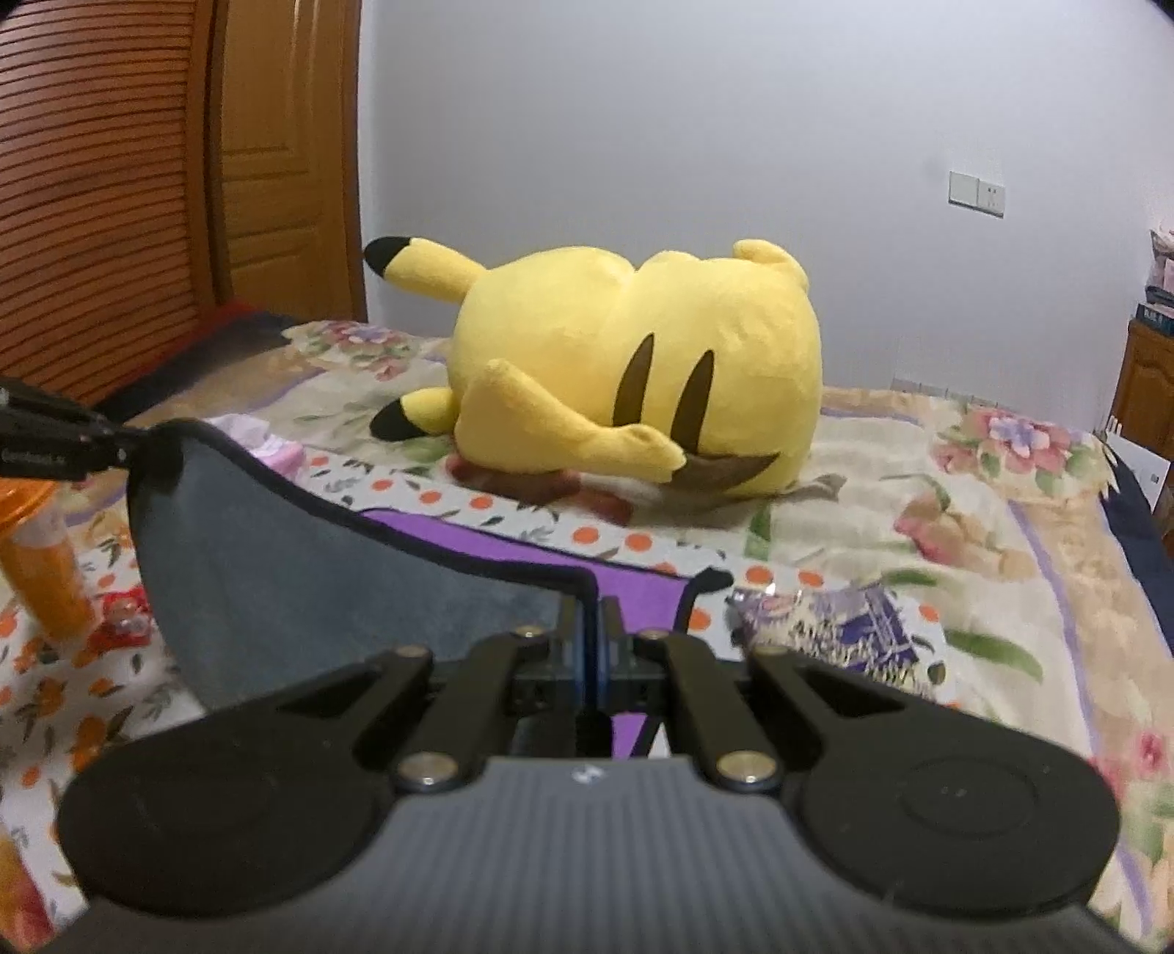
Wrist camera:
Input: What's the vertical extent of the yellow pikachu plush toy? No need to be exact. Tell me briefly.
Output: Its top is 8 inches up.
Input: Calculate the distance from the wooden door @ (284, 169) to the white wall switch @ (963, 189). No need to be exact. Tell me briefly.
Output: 79 inches or so.
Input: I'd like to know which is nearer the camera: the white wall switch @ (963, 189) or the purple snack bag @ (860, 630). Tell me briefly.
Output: The closer one is the purple snack bag.
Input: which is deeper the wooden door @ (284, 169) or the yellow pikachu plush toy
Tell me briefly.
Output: It would be the wooden door.
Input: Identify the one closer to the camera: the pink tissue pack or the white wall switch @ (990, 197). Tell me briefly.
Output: Closer: the pink tissue pack
